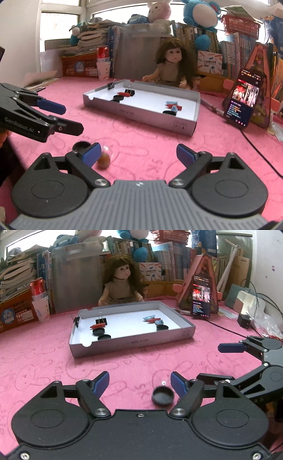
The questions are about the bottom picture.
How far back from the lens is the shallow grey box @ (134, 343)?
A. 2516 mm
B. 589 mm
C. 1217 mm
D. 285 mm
D. 285 mm
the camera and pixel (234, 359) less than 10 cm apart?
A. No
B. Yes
A. No
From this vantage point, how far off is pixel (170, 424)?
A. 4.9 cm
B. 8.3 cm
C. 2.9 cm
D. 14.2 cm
A. 4.9 cm
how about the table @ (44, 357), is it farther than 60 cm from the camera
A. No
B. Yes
A. No
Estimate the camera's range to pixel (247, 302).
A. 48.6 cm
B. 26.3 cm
A. 48.6 cm
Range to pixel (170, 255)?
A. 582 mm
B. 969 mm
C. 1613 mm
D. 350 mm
A. 582 mm
